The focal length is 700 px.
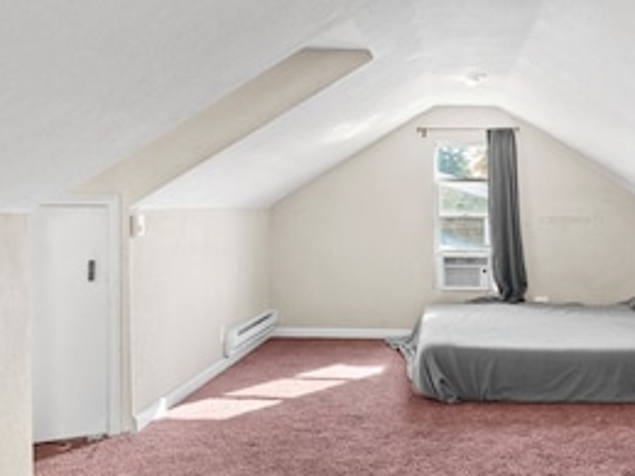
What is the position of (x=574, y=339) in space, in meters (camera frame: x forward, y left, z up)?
(4.35, -1.69, -0.66)

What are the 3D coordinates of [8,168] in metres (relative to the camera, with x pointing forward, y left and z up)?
(2.59, 1.00, 0.24)

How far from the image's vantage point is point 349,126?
5107mm

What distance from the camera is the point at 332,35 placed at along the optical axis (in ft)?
10.6

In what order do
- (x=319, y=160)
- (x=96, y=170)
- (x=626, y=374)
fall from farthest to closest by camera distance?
(x=319, y=160) > (x=626, y=374) > (x=96, y=170)

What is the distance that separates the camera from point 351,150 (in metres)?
6.33

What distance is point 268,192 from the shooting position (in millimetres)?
5978

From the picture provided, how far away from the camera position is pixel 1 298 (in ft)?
9.78

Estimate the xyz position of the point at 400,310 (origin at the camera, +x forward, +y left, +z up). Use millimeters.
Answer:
(6487, -814, -663)

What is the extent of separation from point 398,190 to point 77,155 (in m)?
4.03

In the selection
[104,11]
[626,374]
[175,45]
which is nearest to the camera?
[104,11]

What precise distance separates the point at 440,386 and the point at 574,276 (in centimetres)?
241

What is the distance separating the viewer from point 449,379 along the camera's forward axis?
4332 millimetres

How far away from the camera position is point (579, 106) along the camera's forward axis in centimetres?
421

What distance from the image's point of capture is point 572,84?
378 cm

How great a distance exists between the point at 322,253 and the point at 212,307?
1658 mm

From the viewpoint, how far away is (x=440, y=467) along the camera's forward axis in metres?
3.26

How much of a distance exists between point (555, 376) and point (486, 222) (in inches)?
97.0

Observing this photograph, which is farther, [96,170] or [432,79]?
[432,79]

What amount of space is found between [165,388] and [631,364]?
2.79 metres

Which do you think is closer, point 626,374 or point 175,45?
point 175,45

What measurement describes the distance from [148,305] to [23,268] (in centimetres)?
110

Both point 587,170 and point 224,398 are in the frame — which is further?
point 587,170
